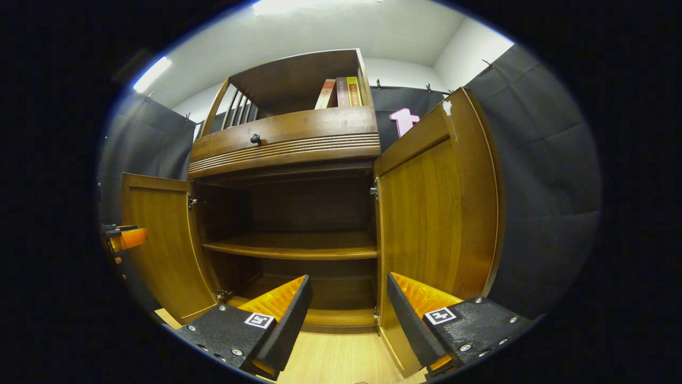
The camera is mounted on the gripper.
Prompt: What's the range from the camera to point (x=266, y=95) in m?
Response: 0.724 meters

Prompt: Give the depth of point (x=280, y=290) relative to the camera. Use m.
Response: 0.110 meters

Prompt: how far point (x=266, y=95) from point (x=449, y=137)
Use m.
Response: 0.984 meters

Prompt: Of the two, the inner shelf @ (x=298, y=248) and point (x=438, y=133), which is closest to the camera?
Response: Point (x=438, y=133)

